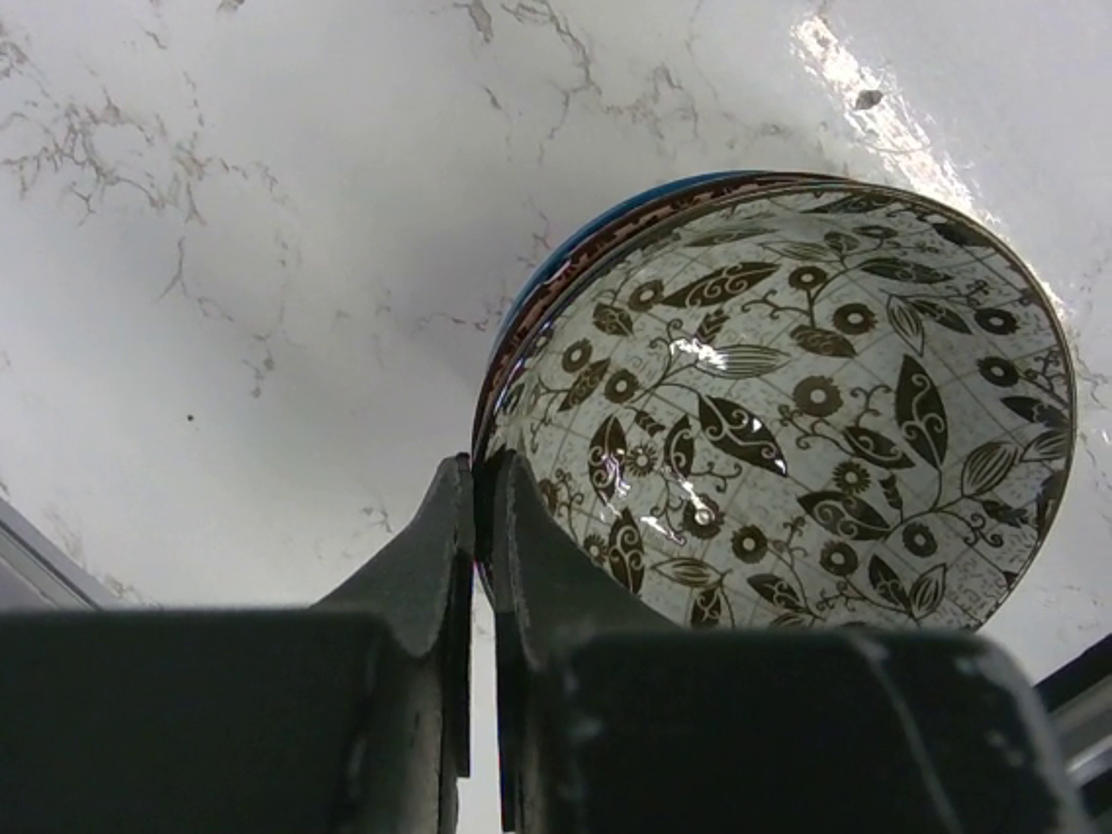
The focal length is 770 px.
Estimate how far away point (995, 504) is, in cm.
17.3
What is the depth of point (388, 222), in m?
0.22
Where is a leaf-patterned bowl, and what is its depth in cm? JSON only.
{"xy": [791, 414], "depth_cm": 20.2}
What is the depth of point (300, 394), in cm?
23.8
